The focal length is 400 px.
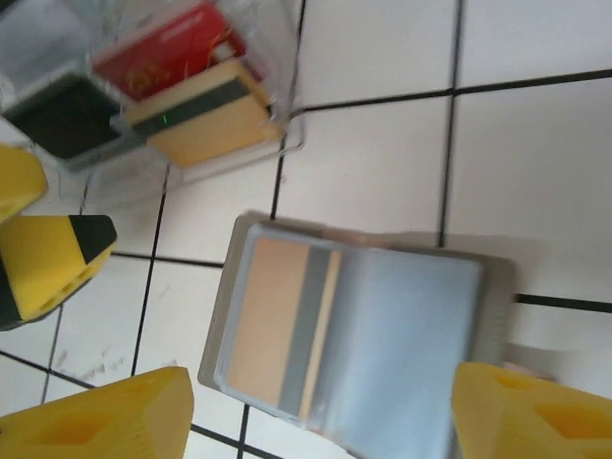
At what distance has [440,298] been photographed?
17.4 centimetres

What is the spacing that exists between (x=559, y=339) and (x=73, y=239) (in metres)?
0.236

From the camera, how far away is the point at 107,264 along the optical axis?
1.020 ft

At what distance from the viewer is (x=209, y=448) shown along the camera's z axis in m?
0.233

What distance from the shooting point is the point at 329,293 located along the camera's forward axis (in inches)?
7.97

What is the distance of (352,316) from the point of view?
0.195 metres

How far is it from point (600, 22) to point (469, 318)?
14.3 cm

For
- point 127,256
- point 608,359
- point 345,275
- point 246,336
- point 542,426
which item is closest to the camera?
point 542,426

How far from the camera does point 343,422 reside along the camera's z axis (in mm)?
188

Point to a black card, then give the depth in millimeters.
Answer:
(59, 119), 265 millimeters

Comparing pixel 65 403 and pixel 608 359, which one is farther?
pixel 608 359

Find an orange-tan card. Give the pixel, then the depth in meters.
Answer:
(268, 320), 0.217 meters

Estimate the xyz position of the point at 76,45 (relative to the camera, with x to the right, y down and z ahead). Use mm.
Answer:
(-141, -114, 249)

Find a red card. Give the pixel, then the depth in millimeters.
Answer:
(167,58), 219 millimeters

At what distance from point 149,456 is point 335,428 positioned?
0.452ft

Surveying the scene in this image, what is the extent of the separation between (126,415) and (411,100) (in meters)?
0.196

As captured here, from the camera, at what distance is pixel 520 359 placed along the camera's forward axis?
0.539 feet

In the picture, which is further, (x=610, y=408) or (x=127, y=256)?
(x=127, y=256)

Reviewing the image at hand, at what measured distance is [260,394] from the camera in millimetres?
211

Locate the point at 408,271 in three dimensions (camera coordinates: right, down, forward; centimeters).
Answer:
(4.8, 1.9, 18.4)

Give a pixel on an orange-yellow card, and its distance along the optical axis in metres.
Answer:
[207, 119], 0.237 metres
